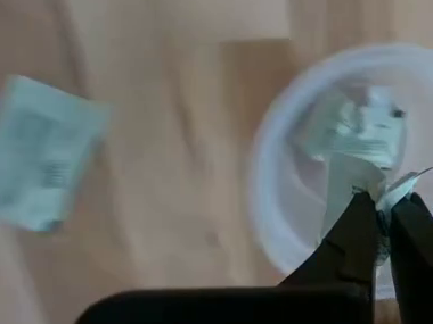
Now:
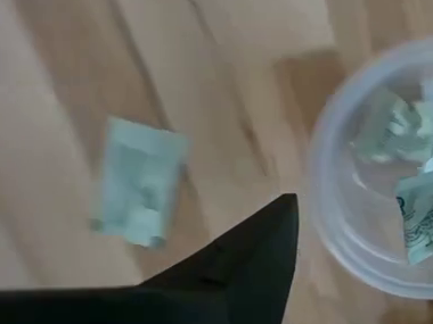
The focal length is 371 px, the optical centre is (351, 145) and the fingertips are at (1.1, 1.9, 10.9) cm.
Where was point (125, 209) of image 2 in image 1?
[16, 185]
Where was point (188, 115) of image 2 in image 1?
[116, 89]
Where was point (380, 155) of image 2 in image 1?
[321, 154]
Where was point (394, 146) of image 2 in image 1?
[337, 147]
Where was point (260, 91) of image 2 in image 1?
[203, 74]
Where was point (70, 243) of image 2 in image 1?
out of view
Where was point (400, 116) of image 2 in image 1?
[347, 117]
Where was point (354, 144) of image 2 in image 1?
[298, 141]
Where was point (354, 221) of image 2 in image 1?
[291, 220]
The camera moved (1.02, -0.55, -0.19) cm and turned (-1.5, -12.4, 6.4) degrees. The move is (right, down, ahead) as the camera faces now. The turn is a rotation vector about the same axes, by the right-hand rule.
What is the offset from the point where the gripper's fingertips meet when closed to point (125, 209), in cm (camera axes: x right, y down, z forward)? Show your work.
In image 1: (16, 185)
Lens distortion: small
Without the rotation = (16, 185) rotated by (1.5, 12.4, -6.4) degrees = (145, 198)
Disparity in x = 145 − 125 = 20 px
Pixels from centre = 145 − 351 = -206 px
Depth = (focal length × move right − pixels from centre × move ahead) / disparity = (371 × 1.02 − (-206) × (-0.19)) / 20 = (378.42 − 39.14) / 20 = 339.28 / 20 = 17.0 cm
Right of the camera ≈ -10.6 cm
Down from the camera ≈ 3.0 cm
From the fingertips = (right, down, depth) − fingertips = (-10.6, 3.0, 17.0) − (1.1, 1.9, 10.9) = (-11.7, 1.1, 6.1) cm
Between the fingers? no
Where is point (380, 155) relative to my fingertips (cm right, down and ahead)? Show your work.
In image 1: (321, 154)
Lens distortion: small
Without the rotation = (321, 154) rotated by (1.5, 12.4, -6.4) degrees = (402, 143)
Disparity in x = 402 − 380 = 22 px
Pixels from centre = 402 − 351 = 51 px
Depth = (focal length × move right − pixels from centre × move ahead) / disparity = (371 × 1.02 − 51 × (-0.19)) / 22 = (378.42 − (-9.69)) / 22 = 388.11 / 22 = 17.6 cm
Right of the camera = (x − centre x) × depth / focal length = (380 − 351) × 17.6 / 371 = 1.4 cm
Down from the camera = (y − centre y) × depth / focal length = (155 − 145) × 17.6 / 371 = 0.5 cm
From the fingertips = (right, down, depth) − fingertips = (1.4, 0.5, 17.6) − (1.1, 1.9, 10.9) = (0.3, -1.4, 6.7) cm
Between the fingers? no
